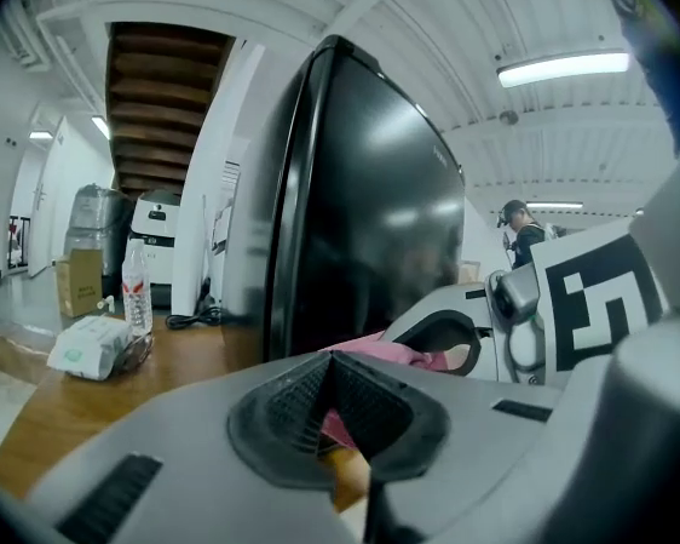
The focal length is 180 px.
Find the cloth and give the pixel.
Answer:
(379, 350)

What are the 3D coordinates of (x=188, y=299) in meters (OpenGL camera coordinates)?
(-0.974, -0.193, -0.959)

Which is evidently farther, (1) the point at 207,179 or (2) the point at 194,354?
(1) the point at 207,179

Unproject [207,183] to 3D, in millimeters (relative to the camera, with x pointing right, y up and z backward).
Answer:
(-976, 651, -1072)

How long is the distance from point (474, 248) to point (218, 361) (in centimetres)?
629.5

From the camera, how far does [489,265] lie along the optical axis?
4.53 metres

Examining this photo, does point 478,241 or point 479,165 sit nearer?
point 479,165

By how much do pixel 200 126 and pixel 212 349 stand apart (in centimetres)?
246.6

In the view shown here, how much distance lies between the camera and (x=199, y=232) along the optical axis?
1057 millimetres

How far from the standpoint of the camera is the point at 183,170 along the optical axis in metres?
1.81

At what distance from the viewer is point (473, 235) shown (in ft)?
15.96

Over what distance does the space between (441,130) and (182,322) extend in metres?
3.30

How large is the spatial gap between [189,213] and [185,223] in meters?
0.07

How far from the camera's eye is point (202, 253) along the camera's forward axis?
1208mm

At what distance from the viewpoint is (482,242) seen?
4.69m

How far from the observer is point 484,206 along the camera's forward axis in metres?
4.06

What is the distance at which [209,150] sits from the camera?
87.2 cm

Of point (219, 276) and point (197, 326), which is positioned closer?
point (197, 326)
